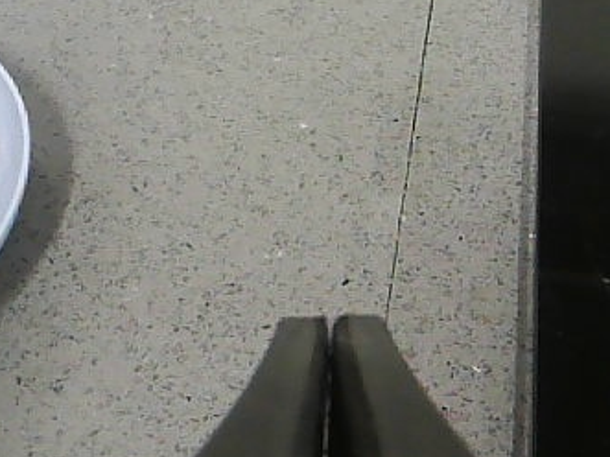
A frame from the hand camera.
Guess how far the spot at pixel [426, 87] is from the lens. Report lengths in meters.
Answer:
Approximately 0.443 meters.
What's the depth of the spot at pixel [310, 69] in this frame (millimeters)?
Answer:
That's 453 millimeters.
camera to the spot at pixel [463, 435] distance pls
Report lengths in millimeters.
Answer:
The depth is 333 millimeters.
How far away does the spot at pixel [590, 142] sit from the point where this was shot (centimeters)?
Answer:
Approximately 42.0 centimeters.
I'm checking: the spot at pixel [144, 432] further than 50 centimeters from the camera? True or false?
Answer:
false
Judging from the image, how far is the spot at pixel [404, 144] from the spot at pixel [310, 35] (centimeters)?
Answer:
I'd say 9.0 centimeters.
